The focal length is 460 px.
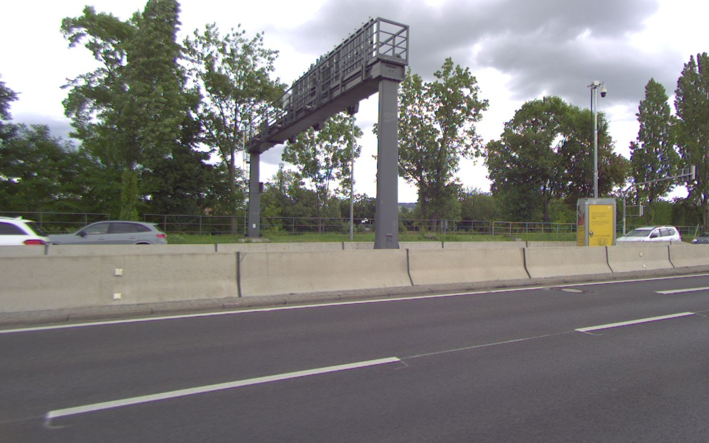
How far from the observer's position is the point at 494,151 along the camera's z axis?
44094 mm

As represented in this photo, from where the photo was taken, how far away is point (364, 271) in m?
9.21

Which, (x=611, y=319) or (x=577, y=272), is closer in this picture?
(x=611, y=319)

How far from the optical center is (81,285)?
7.20 metres

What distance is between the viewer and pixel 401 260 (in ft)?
31.7

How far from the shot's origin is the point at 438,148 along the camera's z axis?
38981 mm

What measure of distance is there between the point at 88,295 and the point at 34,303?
0.63 meters

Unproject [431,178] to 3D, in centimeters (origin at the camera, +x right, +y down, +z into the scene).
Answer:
(662, -354, 3851)

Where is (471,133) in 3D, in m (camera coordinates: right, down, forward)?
(10.94, -7.91, 41.84)

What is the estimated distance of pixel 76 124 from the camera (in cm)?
3122

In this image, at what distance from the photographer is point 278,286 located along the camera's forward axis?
27.5 ft

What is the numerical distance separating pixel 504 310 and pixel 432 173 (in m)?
33.6

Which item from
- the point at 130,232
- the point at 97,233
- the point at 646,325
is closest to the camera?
the point at 646,325

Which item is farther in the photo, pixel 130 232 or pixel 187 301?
pixel 130 232

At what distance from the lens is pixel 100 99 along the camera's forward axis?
101 ft

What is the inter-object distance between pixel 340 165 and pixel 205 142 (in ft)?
34.6

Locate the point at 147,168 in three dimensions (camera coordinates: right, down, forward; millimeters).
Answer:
(-13187, -3255, 30651)

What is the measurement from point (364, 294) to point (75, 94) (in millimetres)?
27763

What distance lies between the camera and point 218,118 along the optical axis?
1258 inches

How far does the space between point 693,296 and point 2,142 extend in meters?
35.5

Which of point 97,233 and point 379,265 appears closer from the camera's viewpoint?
point 379,265

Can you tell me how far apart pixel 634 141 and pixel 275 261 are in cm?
4905

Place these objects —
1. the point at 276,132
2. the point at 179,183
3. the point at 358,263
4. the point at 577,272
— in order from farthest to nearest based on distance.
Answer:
the point at 179,183, the point at 276,132, the point at 577,272, the point at 358,263
